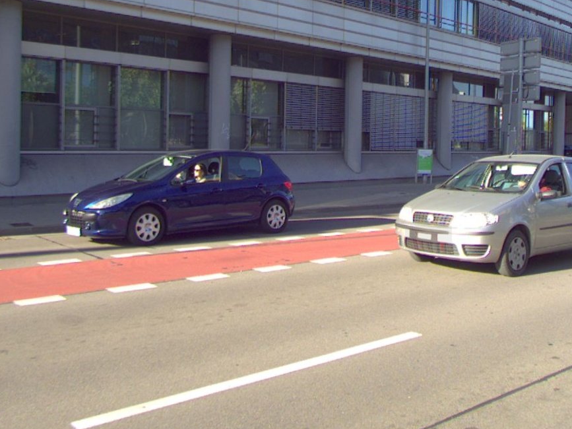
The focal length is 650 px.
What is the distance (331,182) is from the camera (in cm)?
2152

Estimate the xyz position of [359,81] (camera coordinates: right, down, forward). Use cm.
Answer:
(255, -441, 2223)

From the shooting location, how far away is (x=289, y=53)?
20892 mm

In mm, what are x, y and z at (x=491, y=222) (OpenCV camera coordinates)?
(2493, 81, 7978)

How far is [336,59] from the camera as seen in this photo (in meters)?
22.5

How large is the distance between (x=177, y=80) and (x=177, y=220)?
8384mm

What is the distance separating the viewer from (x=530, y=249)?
8233 mm

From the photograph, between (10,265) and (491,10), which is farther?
(491,10)

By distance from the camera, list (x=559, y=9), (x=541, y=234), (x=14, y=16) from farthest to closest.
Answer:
(x=559, y=9) > (x=14, y=16) > (x=541, y=234)

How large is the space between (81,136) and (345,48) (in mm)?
9058

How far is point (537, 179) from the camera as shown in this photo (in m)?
8.48

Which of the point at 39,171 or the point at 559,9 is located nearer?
the point at 39,171

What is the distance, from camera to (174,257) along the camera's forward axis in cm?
922

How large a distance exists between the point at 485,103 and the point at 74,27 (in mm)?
20149

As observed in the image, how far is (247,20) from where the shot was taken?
58.5 ft

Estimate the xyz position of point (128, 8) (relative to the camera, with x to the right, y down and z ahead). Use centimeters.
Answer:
(-378, -475, 1538)

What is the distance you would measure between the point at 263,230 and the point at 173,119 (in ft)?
24.2

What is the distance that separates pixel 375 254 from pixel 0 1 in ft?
32.2

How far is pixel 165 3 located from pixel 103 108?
302cm

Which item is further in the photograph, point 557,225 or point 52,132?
point 52,132

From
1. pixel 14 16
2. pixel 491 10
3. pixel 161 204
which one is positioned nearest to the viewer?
pixel 161 204

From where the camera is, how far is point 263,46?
2008cm

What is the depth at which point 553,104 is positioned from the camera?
35.2 m
